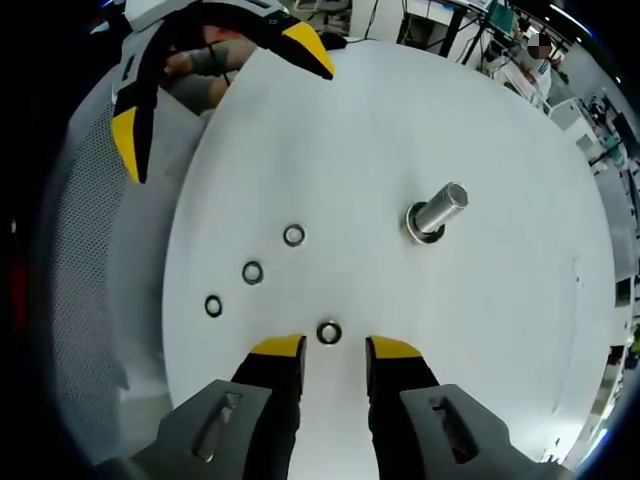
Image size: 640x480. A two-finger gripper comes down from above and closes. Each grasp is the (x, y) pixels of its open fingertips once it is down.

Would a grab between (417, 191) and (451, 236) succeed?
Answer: Yes

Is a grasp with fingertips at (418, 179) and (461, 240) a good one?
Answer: Yes

